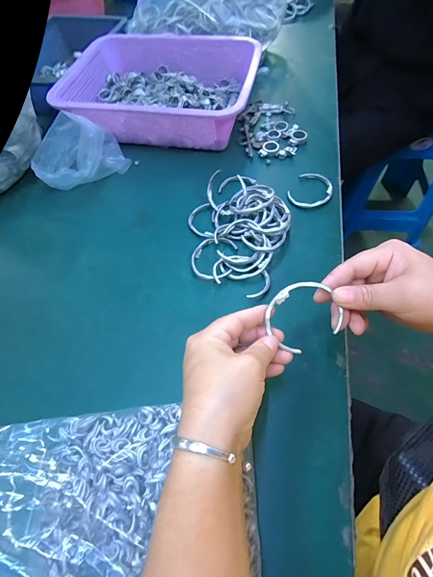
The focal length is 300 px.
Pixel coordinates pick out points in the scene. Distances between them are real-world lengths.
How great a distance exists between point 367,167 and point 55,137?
85.8 cm

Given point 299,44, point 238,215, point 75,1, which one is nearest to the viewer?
point 238,215

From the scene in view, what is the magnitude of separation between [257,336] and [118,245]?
9.53 inches

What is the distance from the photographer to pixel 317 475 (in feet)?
0.87

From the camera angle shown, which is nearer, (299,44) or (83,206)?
(83,206)

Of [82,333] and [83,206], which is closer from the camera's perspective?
[82,333]

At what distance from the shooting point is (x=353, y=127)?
31.68 inches

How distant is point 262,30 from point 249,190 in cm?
36.0

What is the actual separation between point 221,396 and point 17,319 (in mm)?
287

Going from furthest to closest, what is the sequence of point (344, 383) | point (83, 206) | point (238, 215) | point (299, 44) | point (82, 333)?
point (299, 44) > point (83, 206) > point (238, 215) > point (82, 333) > point (344, 383)

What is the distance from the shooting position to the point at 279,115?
20.65 inches

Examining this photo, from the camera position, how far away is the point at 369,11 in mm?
744

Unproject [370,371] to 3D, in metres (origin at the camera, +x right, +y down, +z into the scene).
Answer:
(0.470, 0.255, 0.931)

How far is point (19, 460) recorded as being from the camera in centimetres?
25.3

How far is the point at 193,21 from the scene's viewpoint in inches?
21.74

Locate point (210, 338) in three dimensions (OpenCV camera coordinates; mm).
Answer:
(-5, 38, 231)

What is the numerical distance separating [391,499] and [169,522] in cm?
23.3

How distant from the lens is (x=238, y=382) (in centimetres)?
20.3

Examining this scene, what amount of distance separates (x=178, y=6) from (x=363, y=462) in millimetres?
788

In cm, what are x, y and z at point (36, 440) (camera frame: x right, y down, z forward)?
(-16.1, 13.7, 27.3)

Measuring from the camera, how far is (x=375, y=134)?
31.96 inches

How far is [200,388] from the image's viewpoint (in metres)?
0.20

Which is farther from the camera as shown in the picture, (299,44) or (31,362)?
(299,44)
